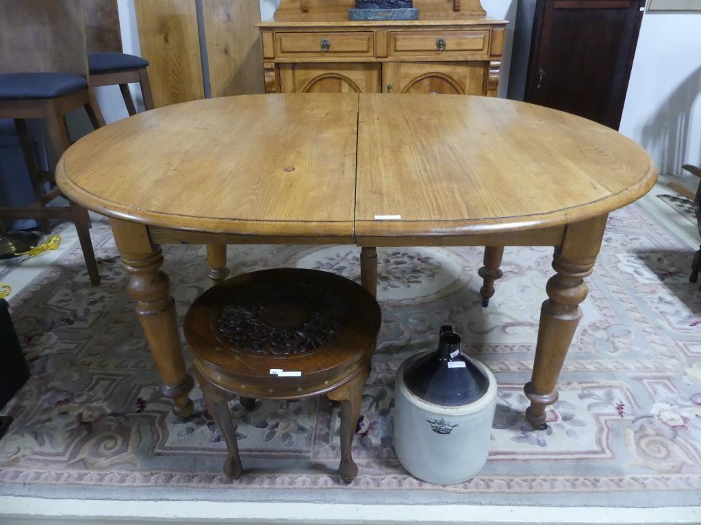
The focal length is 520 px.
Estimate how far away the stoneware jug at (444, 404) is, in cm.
114.2
